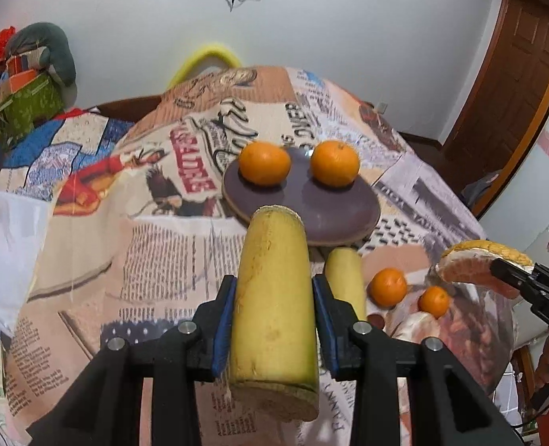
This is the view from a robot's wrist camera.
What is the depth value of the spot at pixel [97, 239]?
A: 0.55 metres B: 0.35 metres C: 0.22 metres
C: 0.22 metres

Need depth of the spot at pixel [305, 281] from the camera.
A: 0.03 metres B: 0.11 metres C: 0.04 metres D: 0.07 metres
B: 0.11 metres

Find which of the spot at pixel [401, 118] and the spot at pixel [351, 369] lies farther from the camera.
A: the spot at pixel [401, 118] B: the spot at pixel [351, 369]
A: the spot at pixel [401, 118]

